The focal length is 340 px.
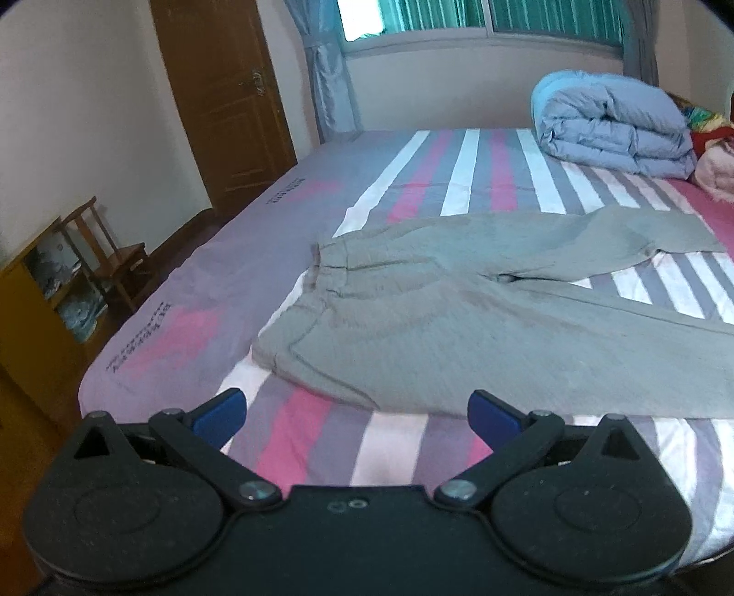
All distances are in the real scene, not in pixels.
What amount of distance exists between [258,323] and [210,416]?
15.03 inches

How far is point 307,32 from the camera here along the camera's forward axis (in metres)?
1.22

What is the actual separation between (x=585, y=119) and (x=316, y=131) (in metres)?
1.43

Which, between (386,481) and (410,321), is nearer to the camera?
(386,481)

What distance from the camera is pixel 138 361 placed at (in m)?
0.46

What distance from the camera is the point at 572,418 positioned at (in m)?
0.28

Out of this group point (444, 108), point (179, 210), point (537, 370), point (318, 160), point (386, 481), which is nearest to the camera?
point (386, 481)

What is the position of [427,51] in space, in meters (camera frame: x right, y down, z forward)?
(0.328, -1.289, 1.264)

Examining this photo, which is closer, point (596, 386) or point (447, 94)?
point (596, 386)

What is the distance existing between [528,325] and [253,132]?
1978 mm

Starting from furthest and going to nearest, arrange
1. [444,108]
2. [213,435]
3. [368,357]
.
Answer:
[444,108] > [368,357] > [213,435]

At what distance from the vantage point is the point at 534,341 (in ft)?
1.16

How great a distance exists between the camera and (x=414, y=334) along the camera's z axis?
399mm

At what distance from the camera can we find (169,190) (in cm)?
195.8

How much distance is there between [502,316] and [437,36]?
63.45 inches

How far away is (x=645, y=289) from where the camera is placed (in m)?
0.38

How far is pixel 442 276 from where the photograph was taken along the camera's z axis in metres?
0.46

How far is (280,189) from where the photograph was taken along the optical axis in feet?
2.97

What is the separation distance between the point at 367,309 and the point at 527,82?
157.7 cm

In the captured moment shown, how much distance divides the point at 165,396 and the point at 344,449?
262 millimetres

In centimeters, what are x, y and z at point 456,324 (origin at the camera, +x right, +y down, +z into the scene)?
(11.6, 1.0, 40.1)

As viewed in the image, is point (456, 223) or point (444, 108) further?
point (444, 108)

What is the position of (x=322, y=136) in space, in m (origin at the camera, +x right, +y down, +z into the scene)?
(-0.195, -0.935, 1.599)
